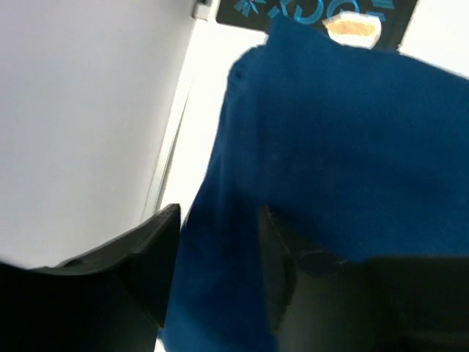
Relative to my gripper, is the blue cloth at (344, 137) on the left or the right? Right
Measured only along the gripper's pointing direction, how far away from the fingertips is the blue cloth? 2.7 centimeters
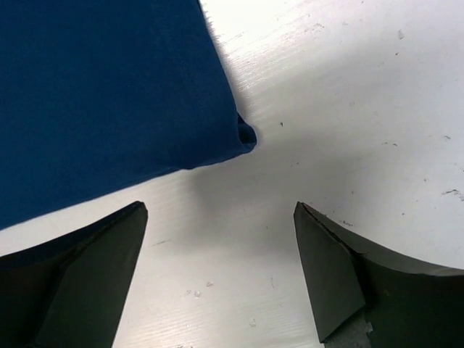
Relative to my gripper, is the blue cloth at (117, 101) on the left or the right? Left
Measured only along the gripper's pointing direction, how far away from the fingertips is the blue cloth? 6.1 centimeters
